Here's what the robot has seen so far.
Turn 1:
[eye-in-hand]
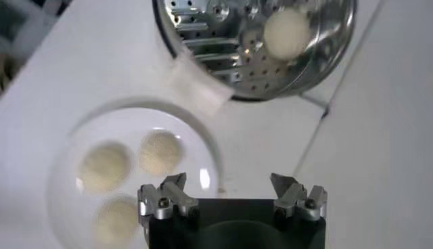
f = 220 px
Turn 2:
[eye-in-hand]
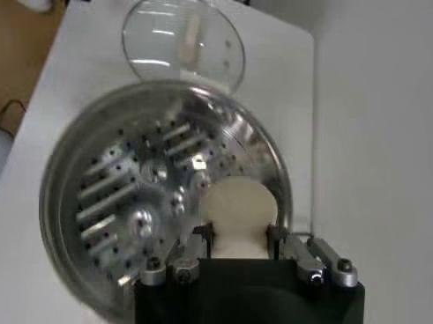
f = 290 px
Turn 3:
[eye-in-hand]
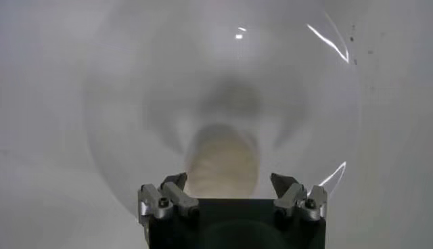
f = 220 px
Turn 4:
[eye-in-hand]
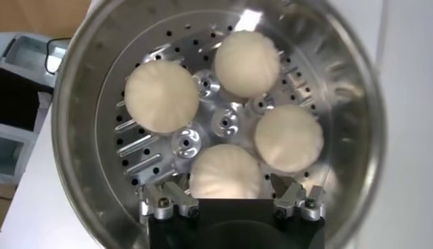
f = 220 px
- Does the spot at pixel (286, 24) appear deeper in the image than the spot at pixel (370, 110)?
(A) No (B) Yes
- B
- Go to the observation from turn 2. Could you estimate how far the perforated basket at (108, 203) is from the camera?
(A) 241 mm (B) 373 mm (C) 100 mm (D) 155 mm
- B
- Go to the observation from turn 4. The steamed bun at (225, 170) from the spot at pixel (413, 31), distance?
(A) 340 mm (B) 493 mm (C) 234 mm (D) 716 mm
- B
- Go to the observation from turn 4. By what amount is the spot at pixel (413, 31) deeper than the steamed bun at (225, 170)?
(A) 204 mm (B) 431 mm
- A
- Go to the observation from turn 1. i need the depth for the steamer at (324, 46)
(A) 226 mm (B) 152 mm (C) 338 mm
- C
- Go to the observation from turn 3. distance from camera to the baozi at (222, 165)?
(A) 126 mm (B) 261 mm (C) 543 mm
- B
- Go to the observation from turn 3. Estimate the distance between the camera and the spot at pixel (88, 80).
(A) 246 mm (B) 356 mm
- A
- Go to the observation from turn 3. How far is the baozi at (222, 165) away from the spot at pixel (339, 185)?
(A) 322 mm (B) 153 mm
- B
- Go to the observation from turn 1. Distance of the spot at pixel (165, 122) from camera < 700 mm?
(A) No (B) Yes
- B
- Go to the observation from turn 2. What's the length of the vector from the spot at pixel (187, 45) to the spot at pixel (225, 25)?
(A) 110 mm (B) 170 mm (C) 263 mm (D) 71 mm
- B
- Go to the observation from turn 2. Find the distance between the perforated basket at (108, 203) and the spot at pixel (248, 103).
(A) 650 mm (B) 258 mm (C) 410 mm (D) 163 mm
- C
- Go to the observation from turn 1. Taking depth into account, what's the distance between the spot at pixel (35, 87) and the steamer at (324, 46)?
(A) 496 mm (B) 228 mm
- A
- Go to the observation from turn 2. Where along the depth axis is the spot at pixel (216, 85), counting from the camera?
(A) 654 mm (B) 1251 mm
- A
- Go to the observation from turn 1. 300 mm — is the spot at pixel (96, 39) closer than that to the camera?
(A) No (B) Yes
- A
